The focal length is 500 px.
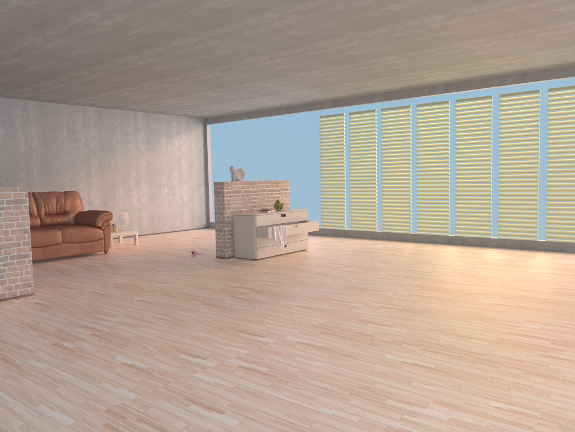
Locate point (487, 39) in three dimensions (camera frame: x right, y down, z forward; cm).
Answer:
(207, -183, 515)

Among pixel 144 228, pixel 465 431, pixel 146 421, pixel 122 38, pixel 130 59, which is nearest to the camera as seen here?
pixel 465 431

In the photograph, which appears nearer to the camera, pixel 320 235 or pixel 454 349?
pixel 454 349

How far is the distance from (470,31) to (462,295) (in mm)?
2546

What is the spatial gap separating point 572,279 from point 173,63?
4963 mm

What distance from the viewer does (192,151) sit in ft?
36.0

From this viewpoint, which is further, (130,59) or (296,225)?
(296,225)

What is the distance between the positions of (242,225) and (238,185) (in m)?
0.61

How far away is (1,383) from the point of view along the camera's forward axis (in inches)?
106

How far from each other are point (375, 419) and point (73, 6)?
372 cm

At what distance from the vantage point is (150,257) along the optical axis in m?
7.09

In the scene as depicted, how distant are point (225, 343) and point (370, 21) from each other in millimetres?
3083

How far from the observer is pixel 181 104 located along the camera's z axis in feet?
29.9

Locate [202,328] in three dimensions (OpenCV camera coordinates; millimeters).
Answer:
(-620, 820, 3628)

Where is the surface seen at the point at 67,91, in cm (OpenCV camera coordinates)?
(-334, -188, 754)

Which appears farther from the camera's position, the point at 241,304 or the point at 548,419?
the point at 241,304

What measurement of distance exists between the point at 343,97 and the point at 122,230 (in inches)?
176

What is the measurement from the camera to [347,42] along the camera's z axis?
5.17 m

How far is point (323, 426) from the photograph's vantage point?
2165 mm

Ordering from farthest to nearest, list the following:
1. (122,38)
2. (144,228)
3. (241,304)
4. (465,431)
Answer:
1. (144,228)
2. (122,38)
3. (241,304)
4. (465,431)

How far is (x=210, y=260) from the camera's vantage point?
22.0ft

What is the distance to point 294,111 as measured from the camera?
9.54 metres

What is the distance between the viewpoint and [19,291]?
4.76 meters
